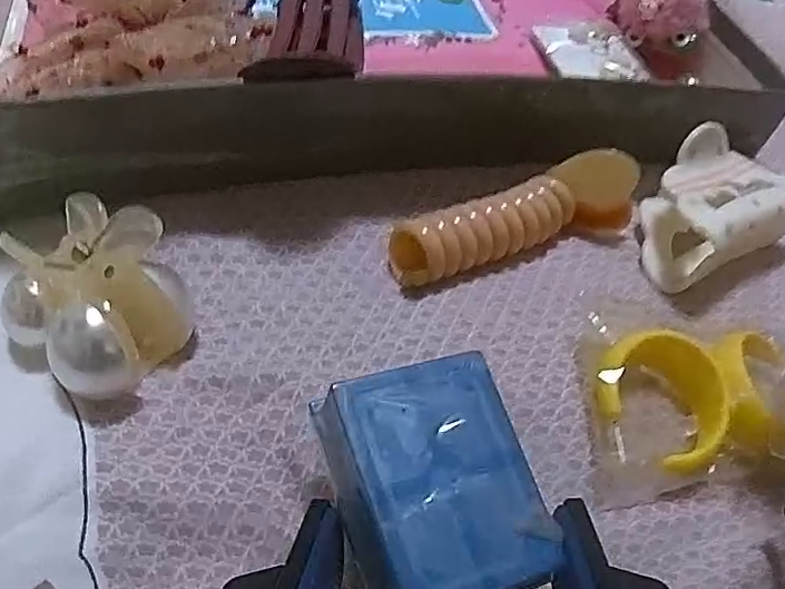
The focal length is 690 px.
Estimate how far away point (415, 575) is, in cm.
10.0
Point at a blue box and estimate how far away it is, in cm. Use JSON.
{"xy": [440, 503], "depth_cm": 10.6}
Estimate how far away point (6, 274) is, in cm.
15.2
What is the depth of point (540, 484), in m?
0.153
